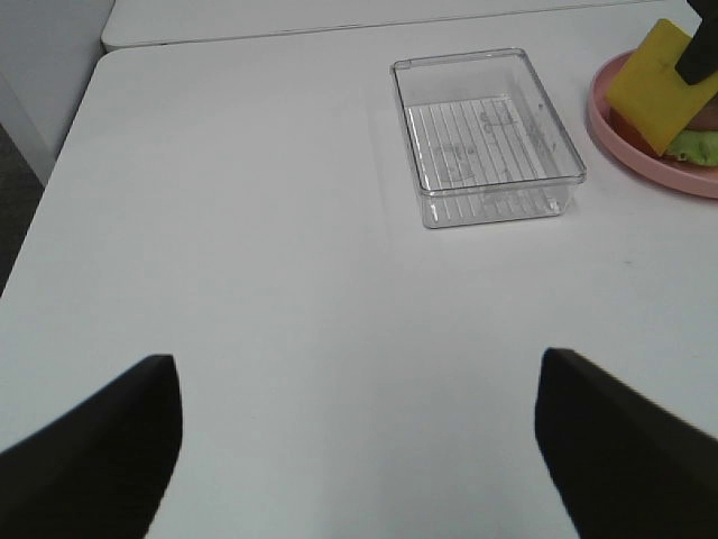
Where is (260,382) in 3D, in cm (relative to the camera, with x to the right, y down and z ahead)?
(-6.7, 9.6, 38.9)

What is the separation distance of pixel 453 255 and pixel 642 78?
0.24 m

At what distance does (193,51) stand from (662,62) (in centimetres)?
50.8

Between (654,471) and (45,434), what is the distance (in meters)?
0.09

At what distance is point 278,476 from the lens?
347 millimetres

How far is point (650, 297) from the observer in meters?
0.42

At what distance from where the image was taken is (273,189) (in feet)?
1.69

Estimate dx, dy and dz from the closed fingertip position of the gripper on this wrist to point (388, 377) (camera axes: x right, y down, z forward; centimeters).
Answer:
(2.2, 6.1, 26.5)

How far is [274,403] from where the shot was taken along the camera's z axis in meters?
0.38

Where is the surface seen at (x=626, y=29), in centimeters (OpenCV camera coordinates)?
(31.8, -25.3, 65.9)

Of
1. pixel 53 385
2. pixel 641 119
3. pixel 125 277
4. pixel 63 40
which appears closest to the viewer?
pixel 53 385

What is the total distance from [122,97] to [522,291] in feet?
1.57

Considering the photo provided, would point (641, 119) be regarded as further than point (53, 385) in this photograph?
Yes

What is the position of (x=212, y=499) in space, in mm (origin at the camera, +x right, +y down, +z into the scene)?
(-88, 155, 340)

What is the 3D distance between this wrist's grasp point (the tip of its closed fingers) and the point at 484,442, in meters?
0.26

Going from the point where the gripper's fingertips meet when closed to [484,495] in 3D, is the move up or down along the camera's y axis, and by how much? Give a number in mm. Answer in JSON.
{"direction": "down", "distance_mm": 118}

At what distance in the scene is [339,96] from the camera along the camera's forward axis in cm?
60.6

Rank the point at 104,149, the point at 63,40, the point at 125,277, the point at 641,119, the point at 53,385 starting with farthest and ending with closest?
the point at 63,40 > the point at 104,149 > the point at 641,119 > the point at 125,277 > the point at 53,385

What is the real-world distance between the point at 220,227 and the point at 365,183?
0.14 meters

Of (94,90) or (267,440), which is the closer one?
(267,440)

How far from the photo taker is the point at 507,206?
47.0cm

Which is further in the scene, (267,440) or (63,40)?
(63,40)

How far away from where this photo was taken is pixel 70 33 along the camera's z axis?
0.63m

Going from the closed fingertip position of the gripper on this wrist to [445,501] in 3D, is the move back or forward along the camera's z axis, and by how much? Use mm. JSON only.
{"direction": "forward", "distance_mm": 211}

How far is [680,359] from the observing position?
0.38m

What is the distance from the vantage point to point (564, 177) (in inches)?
17.55

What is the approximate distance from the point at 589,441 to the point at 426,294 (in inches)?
13.06
